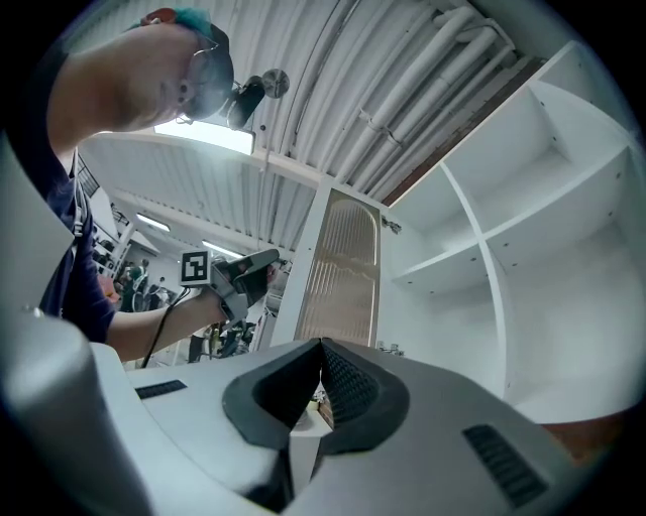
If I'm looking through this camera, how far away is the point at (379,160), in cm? 93.6 cm
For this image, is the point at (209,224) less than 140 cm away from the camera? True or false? false
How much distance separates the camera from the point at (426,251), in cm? 60.2 cm
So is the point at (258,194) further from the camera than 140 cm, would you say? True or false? true
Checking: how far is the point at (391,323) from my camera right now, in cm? 39.7 cm
